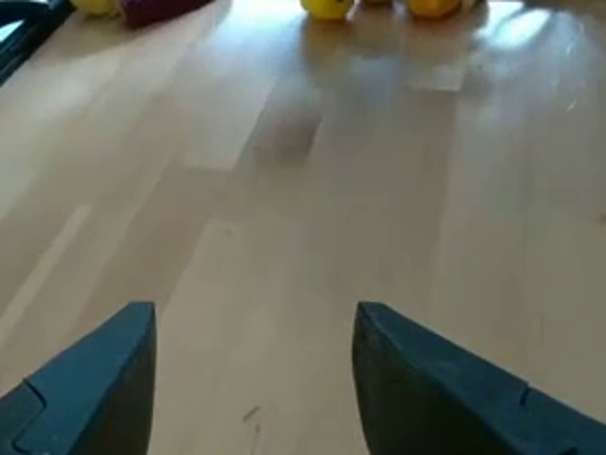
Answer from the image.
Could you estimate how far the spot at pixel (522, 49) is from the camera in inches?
21.7
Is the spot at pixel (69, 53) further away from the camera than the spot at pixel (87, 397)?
yes
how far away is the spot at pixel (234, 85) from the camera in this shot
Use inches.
20.8
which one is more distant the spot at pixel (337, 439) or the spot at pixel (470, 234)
spot at pixel (470, 234)
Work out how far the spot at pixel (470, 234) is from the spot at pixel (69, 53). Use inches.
15.5
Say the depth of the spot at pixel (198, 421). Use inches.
12.6
